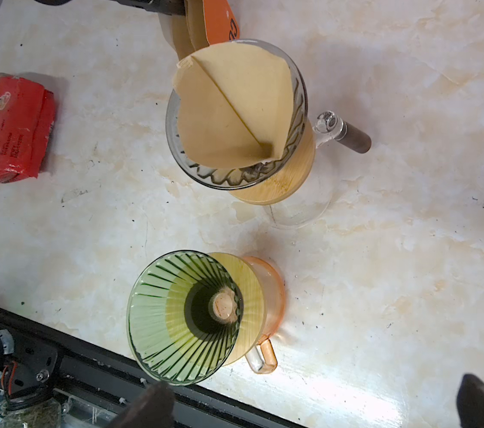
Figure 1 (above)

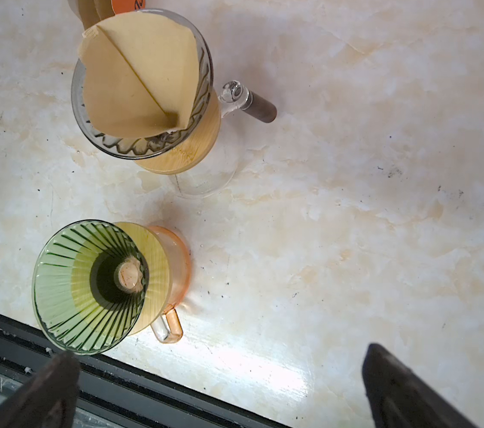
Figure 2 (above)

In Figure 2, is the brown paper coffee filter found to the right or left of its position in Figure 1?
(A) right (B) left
B
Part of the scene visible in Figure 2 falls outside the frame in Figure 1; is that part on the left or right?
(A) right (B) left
A
